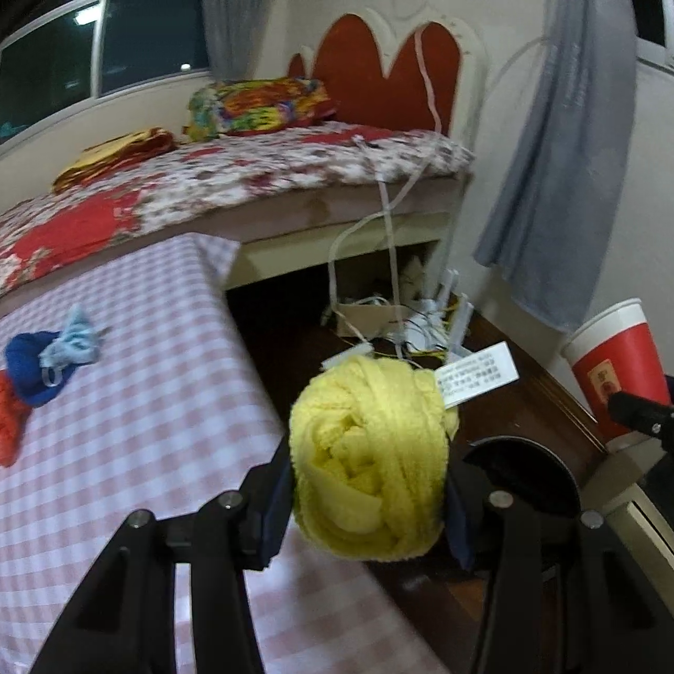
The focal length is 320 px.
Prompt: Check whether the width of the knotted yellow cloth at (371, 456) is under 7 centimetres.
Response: Yes

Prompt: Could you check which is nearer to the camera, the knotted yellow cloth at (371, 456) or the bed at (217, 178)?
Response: The knotted yellow cloth

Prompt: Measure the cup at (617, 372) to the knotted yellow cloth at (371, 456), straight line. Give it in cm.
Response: 15.4 centimetres

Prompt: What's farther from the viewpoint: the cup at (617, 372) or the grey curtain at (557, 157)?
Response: The grey curtain

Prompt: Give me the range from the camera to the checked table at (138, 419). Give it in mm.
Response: 211 millimetres

